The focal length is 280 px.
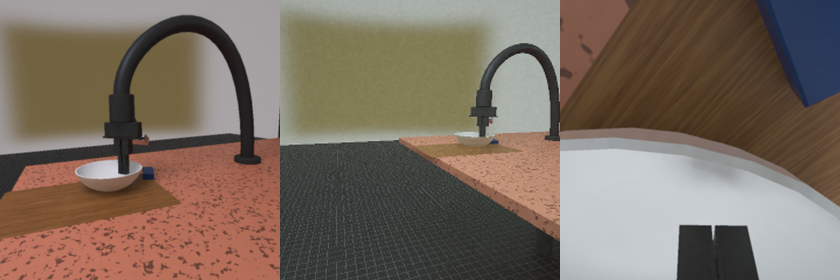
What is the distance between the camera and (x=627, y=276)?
0.171 m

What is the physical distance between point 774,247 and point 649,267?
0.078m

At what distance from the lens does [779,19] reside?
0.079m

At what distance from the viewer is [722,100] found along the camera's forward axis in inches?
4.45

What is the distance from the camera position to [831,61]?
8.6 cm

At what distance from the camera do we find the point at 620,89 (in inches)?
4.29

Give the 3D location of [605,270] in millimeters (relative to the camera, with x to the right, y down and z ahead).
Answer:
(-58, 80, 167)

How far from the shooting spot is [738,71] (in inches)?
4.20

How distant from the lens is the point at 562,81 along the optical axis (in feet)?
0.350

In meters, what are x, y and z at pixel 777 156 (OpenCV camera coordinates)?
(0.036, 0.008, 0.130)

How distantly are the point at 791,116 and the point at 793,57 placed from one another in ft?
0.124

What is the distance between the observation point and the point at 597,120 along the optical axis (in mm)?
116

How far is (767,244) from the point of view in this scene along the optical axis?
14.5 cm

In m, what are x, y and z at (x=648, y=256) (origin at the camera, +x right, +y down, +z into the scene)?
(-0.030, 0.070, 0.163)
